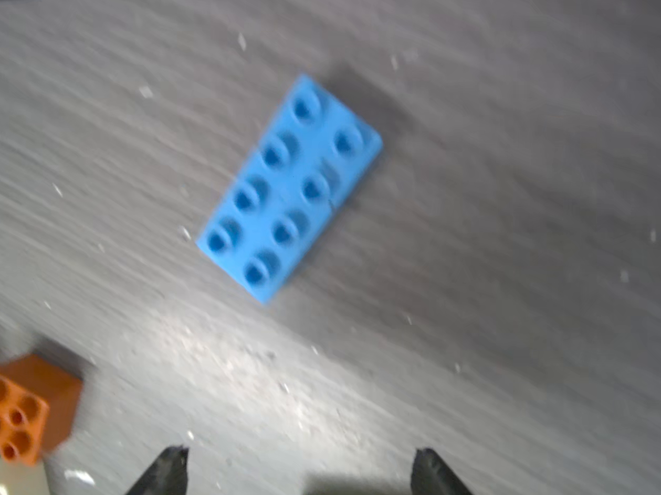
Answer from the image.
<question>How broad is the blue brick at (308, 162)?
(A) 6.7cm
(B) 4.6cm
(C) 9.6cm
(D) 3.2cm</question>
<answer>(D)</answer>
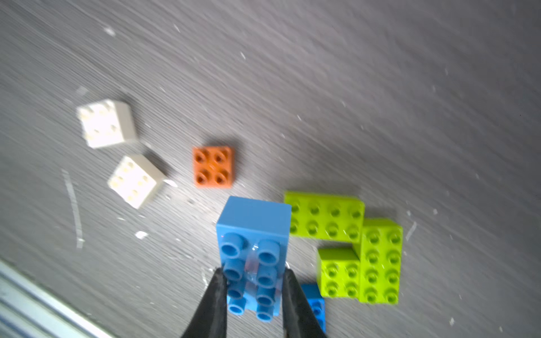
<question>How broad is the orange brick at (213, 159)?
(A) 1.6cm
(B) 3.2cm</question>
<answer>(B)</answer>
